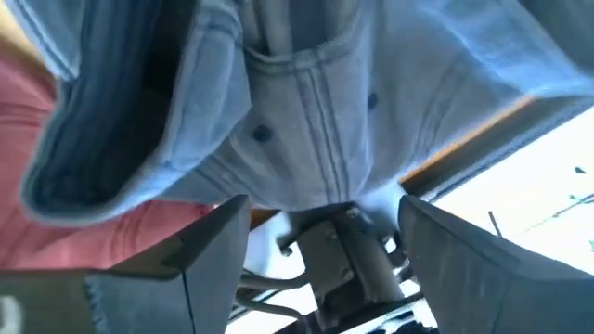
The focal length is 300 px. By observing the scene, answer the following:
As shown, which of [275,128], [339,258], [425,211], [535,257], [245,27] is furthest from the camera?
[339,258]

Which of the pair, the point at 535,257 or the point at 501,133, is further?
the point at 501,133

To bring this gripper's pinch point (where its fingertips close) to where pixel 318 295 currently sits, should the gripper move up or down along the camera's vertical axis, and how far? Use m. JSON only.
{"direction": "down", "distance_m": 0.055}

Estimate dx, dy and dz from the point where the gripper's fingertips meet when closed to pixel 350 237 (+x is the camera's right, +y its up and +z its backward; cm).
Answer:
(2.3, -2.5, -8.0)

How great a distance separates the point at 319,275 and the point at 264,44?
127 mm

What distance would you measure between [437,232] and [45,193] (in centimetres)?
11.6

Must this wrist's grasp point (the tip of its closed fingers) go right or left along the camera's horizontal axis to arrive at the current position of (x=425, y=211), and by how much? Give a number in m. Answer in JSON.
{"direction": "right", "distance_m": 0.028}

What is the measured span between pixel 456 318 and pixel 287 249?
0.470 ft

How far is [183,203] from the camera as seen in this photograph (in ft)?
0.500

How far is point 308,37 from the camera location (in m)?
0.121

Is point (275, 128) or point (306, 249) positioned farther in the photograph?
point (306, 249)

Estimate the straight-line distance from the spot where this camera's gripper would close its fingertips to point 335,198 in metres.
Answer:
0.065

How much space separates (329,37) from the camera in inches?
4.75

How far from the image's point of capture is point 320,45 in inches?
4.82

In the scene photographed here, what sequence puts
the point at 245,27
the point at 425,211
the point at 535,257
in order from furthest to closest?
the point at 245,27
the point at 425,211
the point at 535,257

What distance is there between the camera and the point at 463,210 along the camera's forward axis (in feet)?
0.764

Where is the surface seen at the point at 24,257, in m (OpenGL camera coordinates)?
(-0.124, -0.041, -0.137)

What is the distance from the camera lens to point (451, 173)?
0.204m

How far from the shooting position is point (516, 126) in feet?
0.616

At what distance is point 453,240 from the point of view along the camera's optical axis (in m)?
0.076

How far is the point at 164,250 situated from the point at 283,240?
14.4 centimetres

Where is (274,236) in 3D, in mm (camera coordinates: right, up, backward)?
(-15, -46, -200)

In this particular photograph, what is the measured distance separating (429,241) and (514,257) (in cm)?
2.5

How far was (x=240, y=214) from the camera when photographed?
90mm

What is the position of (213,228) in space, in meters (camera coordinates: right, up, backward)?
(-0.021, -0.016, -0.076)

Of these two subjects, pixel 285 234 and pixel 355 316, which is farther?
pixel 285 234

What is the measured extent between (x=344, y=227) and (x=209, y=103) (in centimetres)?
12.7
